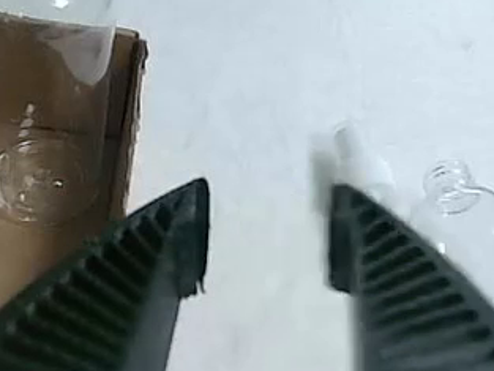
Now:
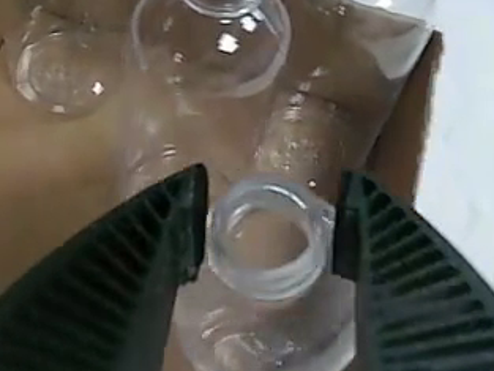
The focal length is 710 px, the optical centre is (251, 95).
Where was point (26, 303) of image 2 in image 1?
on the gripper
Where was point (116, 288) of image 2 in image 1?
on the gripper
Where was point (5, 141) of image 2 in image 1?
out of view
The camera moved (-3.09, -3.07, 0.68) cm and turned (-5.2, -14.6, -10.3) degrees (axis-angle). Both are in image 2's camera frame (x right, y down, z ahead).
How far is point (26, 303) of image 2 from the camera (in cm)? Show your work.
Same point in image 1: it moves with the camera, so can't triangulate
Estimated depth ≈ 10.0 cm
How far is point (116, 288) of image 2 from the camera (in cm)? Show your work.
Same point in image 1: it moves with the camera, so can't triangulate
Estimated depth ≈ 10.4 cm
